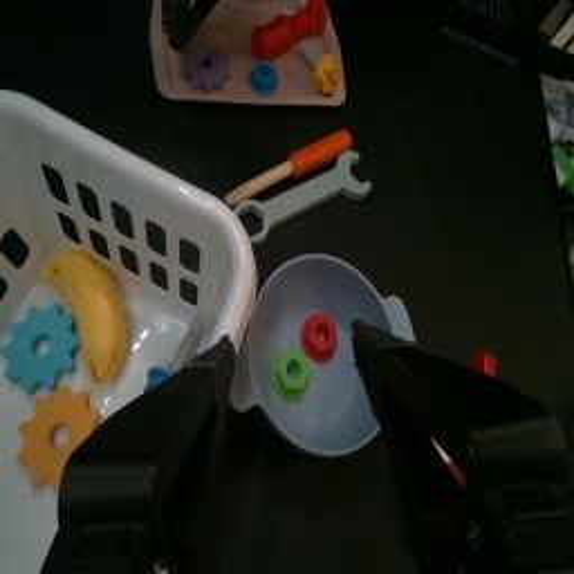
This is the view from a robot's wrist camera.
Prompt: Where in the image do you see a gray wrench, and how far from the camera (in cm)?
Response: (303, 182), 34.7 cm

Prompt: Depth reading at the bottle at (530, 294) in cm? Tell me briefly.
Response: I don't see any bottle in this image.

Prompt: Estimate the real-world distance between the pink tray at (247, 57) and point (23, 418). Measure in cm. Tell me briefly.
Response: The direct distance between the pink tray at (247, 57) and point (23, 418) works out to 32.2 cm.

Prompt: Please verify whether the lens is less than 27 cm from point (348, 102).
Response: Nope

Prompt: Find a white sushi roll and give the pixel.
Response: I don't see a white sushi roll.

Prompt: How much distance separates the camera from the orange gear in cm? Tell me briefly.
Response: In camera coordinates, the orange gear has a depth of 24.3 cm.

